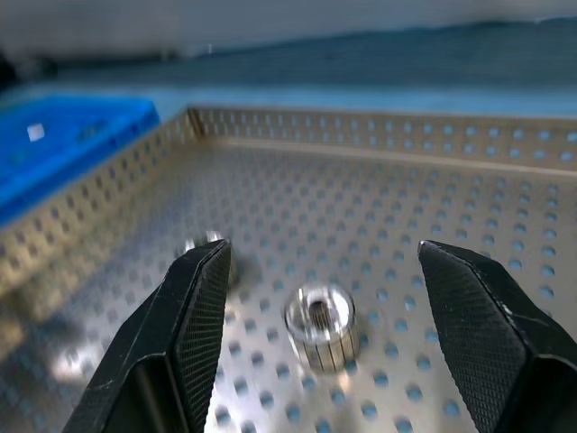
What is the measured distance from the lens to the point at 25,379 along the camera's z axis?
0.671ft

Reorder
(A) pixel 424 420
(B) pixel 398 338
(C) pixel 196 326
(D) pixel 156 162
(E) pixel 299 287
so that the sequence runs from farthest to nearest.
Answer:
(D) pixel 156 162
(E) pixel 299 287
(B) pixel 398 338
(A) pixel 424 420
(C) pixel 196 326

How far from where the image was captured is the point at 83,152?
0.991 feet

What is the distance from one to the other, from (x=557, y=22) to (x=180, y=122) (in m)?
0.453

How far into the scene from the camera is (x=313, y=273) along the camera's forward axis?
0.704 ft

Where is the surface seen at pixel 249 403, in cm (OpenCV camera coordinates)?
(-1.7, 8.6, 16.5)

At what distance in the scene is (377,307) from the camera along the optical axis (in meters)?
0.186

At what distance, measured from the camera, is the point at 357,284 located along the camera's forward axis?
0.201m

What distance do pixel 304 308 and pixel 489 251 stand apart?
0.368 ft

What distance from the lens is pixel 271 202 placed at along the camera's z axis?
0.917 ft

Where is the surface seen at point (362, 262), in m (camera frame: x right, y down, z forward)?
(0.047, 0.026, 0.212)

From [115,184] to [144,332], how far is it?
0.303 metres

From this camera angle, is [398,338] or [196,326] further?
[398,338]

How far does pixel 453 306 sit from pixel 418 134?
0.707ft

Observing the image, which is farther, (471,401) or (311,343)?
(311,343)

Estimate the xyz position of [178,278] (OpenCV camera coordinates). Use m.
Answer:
(-0.023, 0.013, 0.076)

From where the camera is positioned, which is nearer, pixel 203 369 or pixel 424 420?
pixel 203 369

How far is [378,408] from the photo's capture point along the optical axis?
14.9 cm

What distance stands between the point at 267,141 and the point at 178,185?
9.7 cm

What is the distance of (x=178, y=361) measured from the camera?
2.40 inches

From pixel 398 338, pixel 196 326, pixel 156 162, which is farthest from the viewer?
pixel 156 162

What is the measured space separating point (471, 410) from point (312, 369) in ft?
0.334

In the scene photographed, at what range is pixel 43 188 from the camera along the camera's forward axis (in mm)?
280
